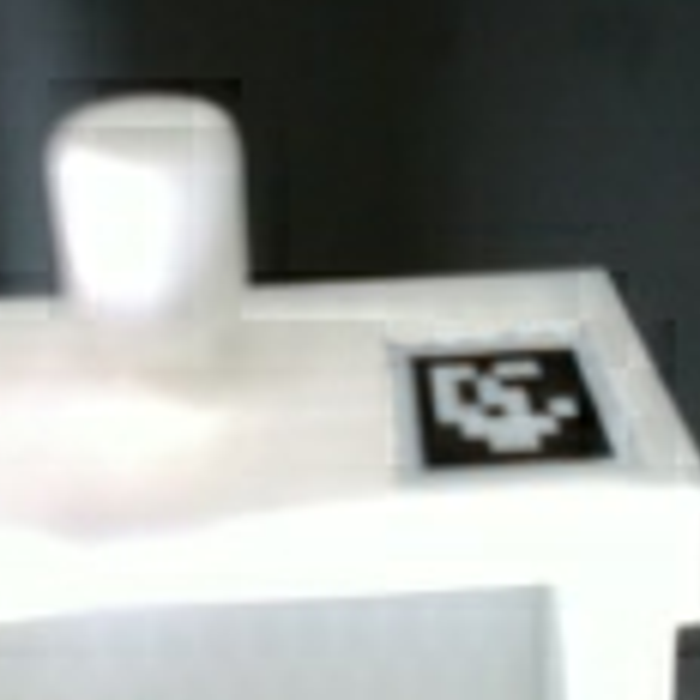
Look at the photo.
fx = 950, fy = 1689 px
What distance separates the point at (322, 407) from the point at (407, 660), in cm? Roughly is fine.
The segment joining the point at (322, 407) and the point at (407, 660) has a length of 4cm.
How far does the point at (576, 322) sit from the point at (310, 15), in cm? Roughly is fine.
The estimated distance from the point at (576, 322) to the point at (310, 15) is 7cm.
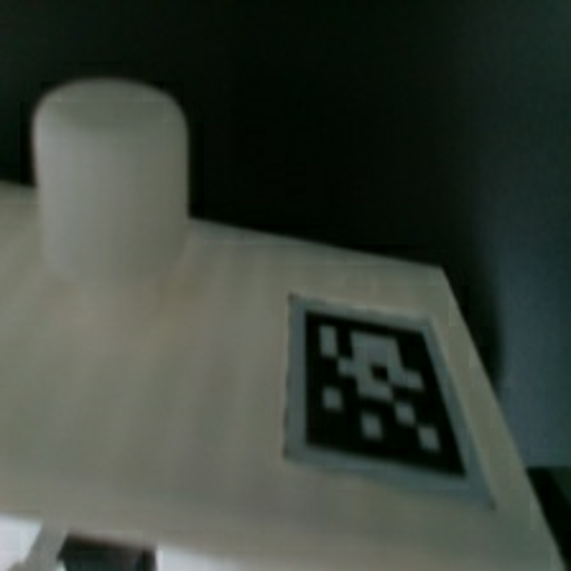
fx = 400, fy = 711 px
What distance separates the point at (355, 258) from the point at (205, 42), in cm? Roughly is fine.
The segment joining the point at (355, 258) and the point at (205, 42) has a length of 4cm.
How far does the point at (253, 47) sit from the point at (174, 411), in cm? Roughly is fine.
The estimated distance from the point at (253, 47) to the point at (174, 411) is 4cm.
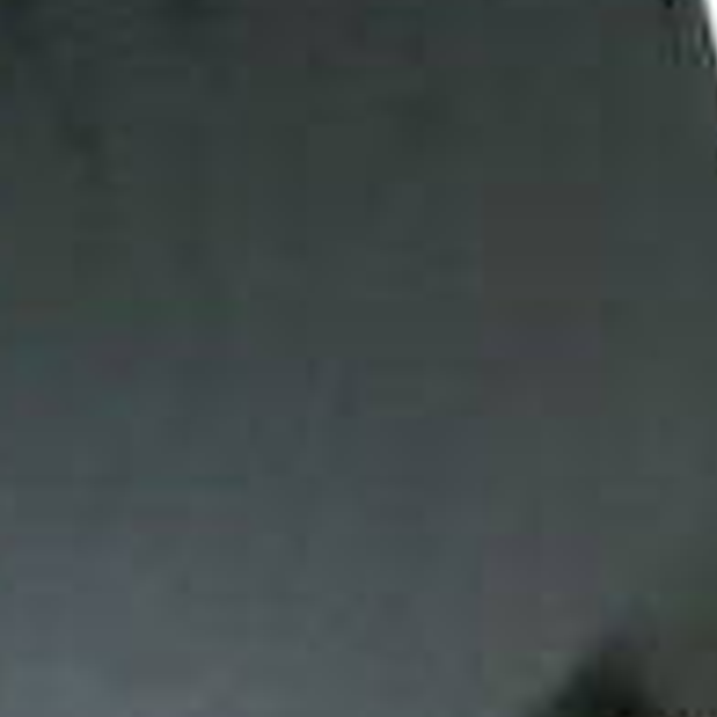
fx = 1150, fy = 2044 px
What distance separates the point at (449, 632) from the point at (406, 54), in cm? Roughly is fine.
The segment joining the point at (449, 632) and the point at (406, 54) has a length of 6cm.
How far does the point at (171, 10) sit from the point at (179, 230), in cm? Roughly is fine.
The estimated distance from the point at (171, 10) to the point at (179, 230) is 2cm.
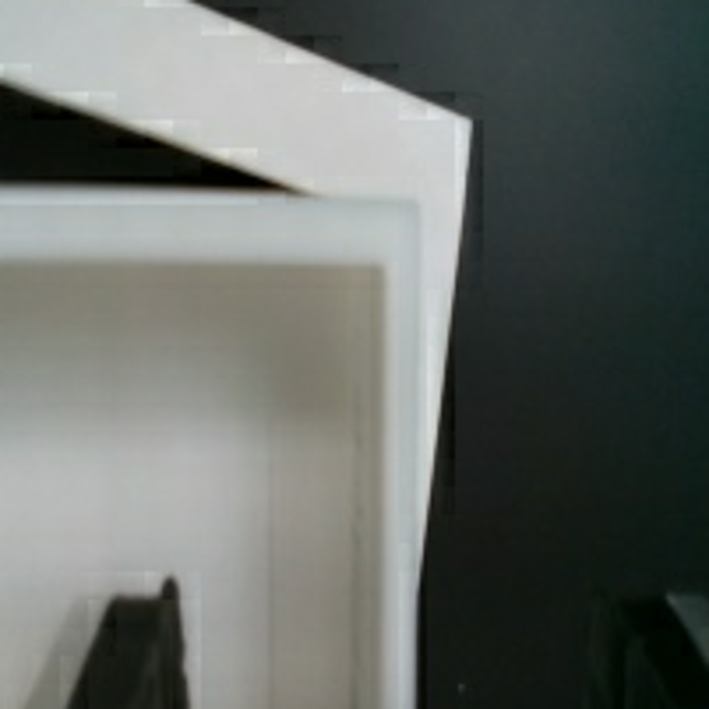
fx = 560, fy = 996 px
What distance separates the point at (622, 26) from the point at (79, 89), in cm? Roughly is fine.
The segment joining the point at (622, 26) and the point at (79, 89) has a length of 17cm.
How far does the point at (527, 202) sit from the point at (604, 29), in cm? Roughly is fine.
The estimated distance from the point at (527, 202) to the point at (604, 29) is 4cm.
